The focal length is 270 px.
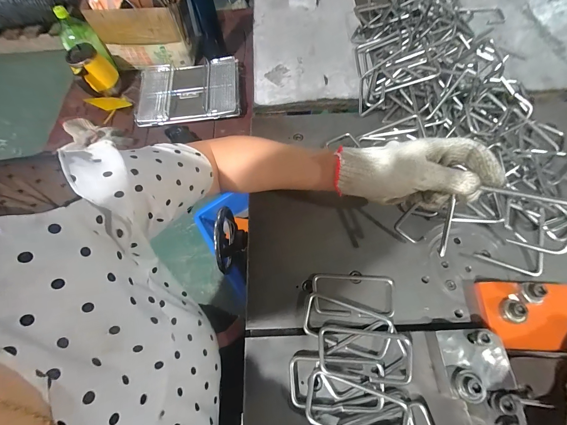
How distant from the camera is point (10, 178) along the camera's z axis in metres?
0.200

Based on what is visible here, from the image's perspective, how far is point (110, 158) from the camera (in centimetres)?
25.8

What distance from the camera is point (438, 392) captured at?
30.7 cm

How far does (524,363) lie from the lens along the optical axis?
30.0 cm

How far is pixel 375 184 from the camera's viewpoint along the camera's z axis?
30.9 centimetres

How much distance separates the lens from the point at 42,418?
17.9 cm

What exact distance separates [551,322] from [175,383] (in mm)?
428

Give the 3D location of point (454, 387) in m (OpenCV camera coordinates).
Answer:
(0.177, 0.181, 0.282)

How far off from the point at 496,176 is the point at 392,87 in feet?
0.855

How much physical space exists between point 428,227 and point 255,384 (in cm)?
30.7

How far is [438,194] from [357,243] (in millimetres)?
125

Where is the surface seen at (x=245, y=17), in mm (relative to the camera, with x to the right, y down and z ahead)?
(-145, -745, 1043)

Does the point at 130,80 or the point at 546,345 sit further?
the point at 130,80

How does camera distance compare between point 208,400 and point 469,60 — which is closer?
point 208,400

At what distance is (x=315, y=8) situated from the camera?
2.063ft

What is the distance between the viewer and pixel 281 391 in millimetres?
311

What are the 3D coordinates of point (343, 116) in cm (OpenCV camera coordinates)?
(10.8, -17.2, 49.0)

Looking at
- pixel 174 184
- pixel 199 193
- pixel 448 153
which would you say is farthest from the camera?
pixel 199 193

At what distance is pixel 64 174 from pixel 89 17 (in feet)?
3.029

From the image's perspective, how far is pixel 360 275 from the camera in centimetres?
36.3

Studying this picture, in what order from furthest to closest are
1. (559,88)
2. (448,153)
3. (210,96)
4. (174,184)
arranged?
(210,96), (559,88), (174,184), (448,153)

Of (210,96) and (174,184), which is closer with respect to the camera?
(174,184)

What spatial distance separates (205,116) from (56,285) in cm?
69.8
